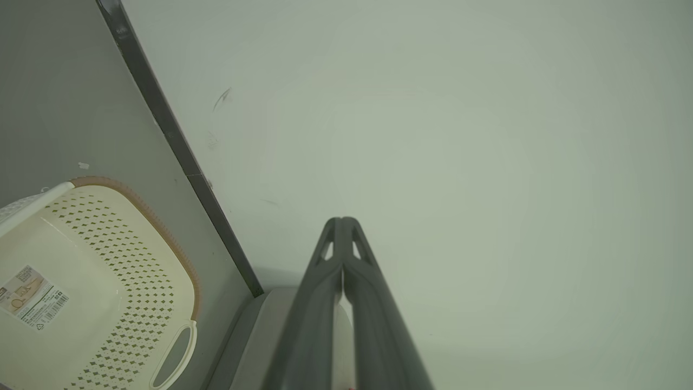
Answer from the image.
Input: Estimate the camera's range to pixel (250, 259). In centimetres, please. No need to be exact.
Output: 78 cm
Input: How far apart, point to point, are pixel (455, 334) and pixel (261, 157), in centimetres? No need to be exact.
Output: 75 cm
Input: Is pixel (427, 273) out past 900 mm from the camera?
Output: No
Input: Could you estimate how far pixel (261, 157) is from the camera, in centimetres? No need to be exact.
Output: 57 cm
